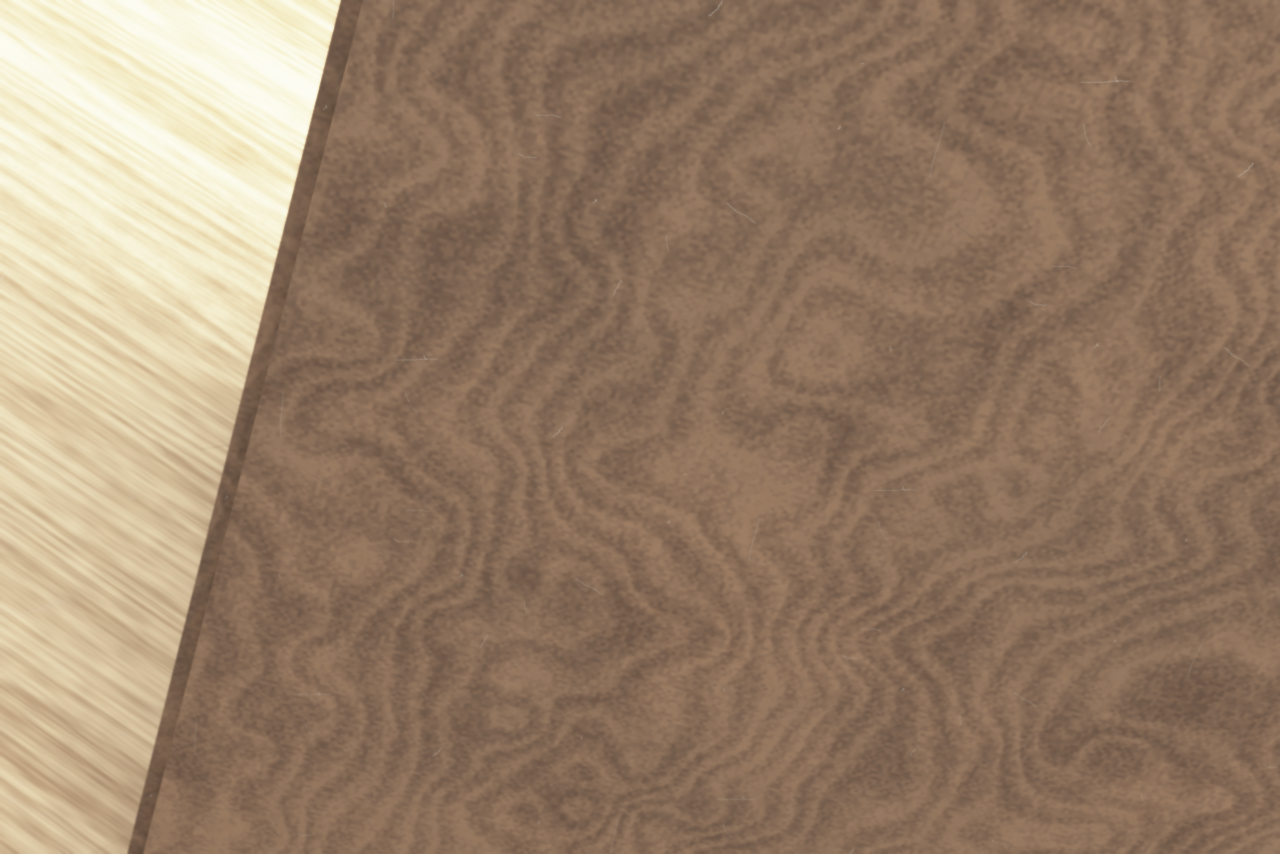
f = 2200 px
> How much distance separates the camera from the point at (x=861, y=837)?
46.5 cm
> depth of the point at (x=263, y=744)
45.6 cm
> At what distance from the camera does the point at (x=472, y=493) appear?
40.9 cm
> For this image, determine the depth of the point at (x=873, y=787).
45.5 cm
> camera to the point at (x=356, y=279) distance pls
38.0 cm
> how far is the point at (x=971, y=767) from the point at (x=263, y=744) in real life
14.6 cm
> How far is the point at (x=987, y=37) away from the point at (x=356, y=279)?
11.5 cm
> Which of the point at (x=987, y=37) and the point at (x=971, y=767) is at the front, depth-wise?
the point at (x=987, y=37)
